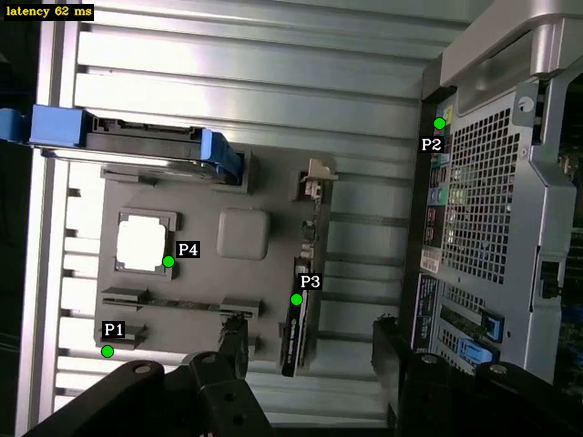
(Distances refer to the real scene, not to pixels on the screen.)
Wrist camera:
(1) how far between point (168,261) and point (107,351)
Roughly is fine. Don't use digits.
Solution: eleven centimetres
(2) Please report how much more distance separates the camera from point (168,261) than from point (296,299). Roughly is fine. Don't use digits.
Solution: seven centimetres
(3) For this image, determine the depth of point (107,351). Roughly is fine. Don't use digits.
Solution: thirty-six centimetres
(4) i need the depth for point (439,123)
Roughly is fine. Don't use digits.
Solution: thirty-three centimetres
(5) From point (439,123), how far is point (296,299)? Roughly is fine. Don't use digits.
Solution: twenty-one centimetres
